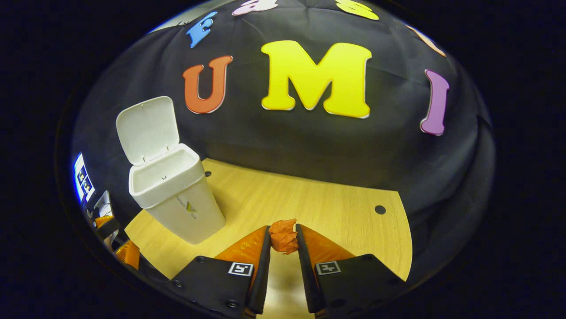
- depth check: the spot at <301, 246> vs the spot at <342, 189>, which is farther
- the spot at <342, 189>
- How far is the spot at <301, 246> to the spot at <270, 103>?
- approx. 49.1 centimetres
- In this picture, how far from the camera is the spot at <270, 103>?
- approx. 46.1 centimetres
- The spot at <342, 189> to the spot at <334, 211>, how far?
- approx. 14.9 centimetres
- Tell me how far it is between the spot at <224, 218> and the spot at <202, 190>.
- approx. 19.3 centimetres
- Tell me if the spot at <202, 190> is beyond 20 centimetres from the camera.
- yep
